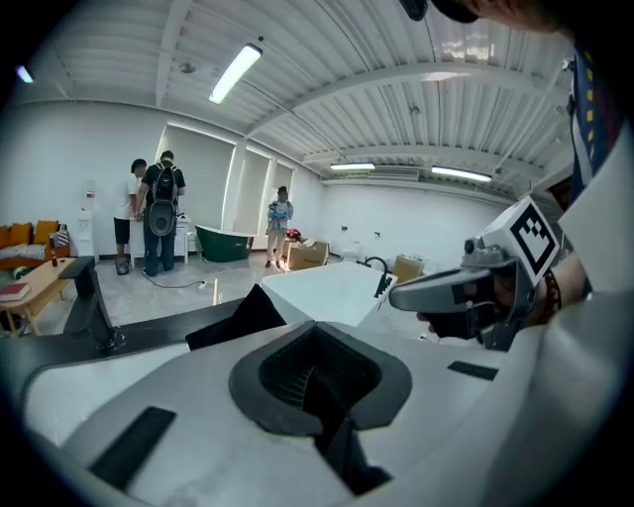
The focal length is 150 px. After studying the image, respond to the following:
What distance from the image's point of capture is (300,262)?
3232 millimetres

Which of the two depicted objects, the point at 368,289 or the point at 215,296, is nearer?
the point at 368,289

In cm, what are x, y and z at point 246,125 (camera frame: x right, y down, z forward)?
(-150.5, -274.3, 252.0)

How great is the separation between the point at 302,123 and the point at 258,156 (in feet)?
5.46

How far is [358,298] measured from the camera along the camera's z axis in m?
1.06

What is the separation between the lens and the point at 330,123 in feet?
7.50

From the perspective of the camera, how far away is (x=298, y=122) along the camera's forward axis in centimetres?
237.6

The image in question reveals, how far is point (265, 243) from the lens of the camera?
167.02 inches

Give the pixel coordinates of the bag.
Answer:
(248,311)

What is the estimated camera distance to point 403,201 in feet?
12.53

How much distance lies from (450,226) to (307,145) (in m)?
4.25

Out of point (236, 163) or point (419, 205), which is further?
point (419, 205)

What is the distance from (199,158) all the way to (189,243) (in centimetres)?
176.1

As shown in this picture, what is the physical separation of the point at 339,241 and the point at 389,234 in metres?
1.71

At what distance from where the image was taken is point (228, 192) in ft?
9.87

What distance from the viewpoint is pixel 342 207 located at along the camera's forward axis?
16.401ft

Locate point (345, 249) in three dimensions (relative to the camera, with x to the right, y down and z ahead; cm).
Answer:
(91.3, -4.1, 446.4)

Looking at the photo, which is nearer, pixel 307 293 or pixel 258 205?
pixel 307 293
